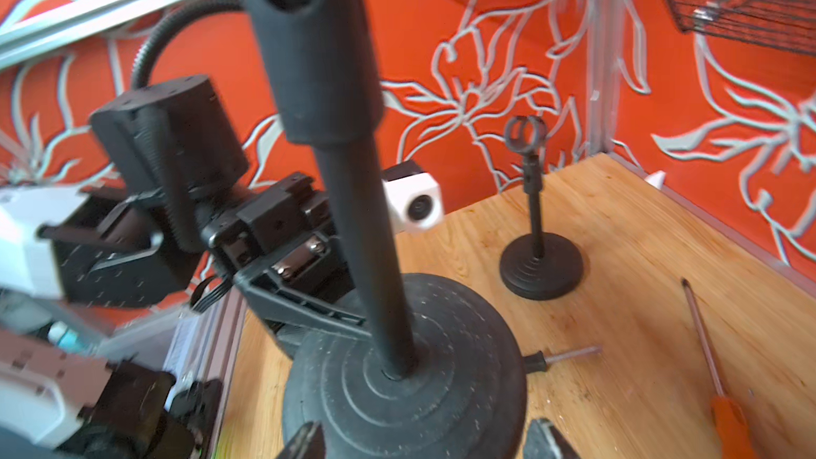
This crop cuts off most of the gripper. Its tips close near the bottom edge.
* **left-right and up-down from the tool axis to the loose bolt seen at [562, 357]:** Right: 15.4 centimeters; down: 21.0 centimeters.
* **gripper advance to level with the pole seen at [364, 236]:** 1.8 centimeters.
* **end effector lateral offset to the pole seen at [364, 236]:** Left: 1.7 centimeters.
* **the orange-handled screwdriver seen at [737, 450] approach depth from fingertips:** 12.8 centimeters.
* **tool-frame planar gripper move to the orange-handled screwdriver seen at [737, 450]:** Right: 25.4 centimeters; down: 18.8 centimeters.
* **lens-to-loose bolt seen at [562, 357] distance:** 40.9 centimeters.
